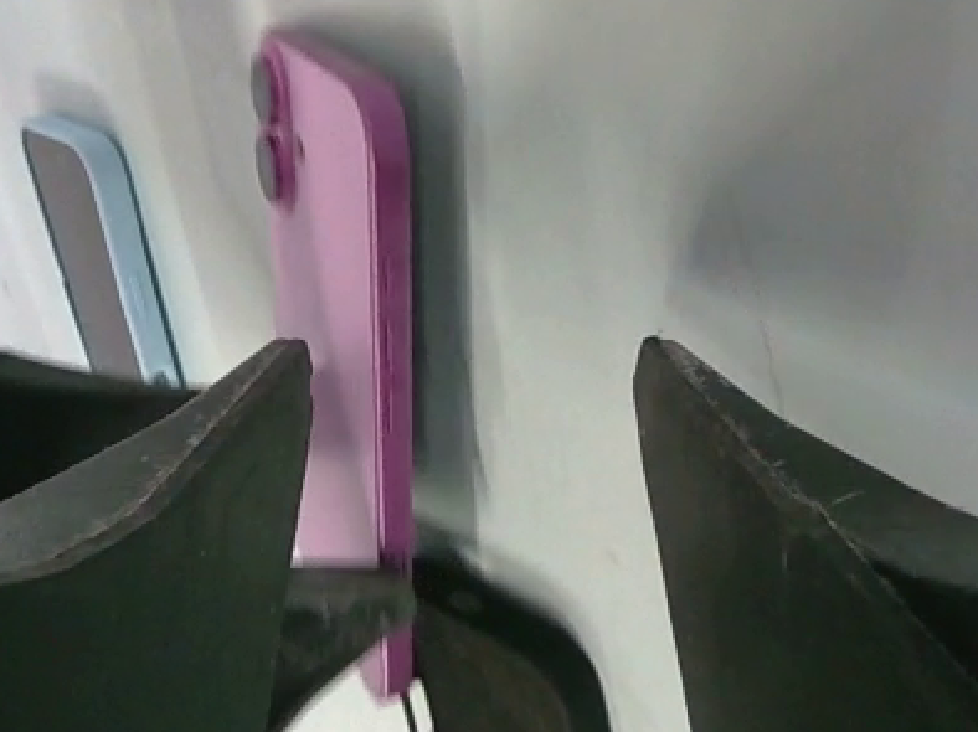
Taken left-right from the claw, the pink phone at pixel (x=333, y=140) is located 2.6 cm to the left.
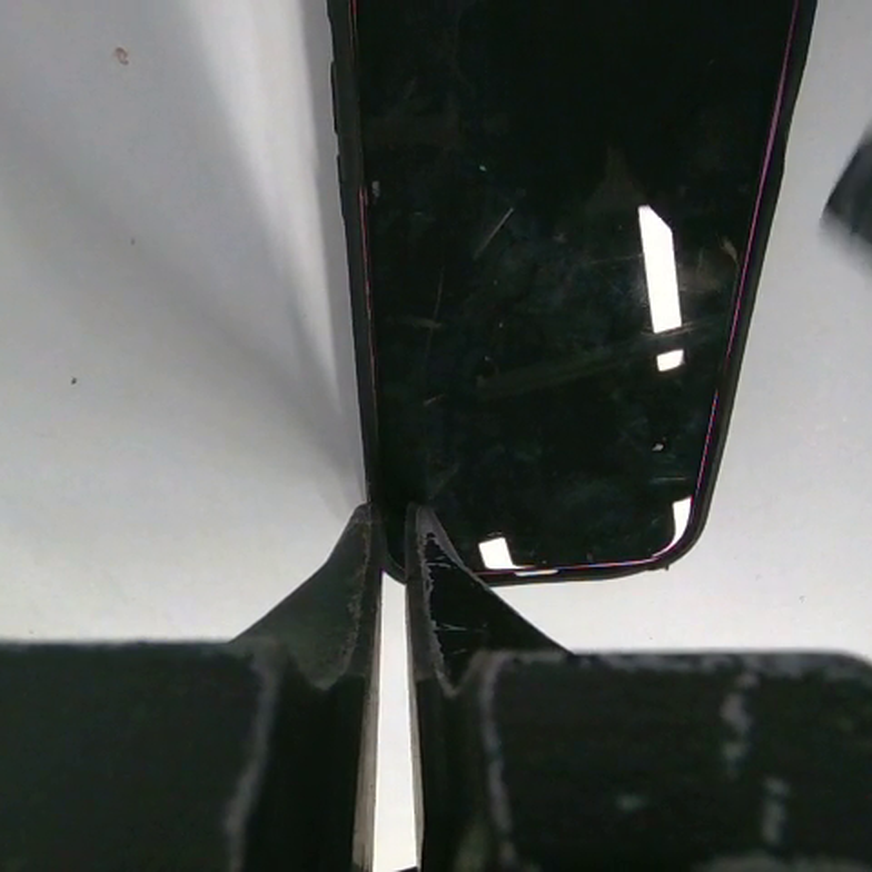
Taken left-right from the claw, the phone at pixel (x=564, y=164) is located 2.8 cm to the right.
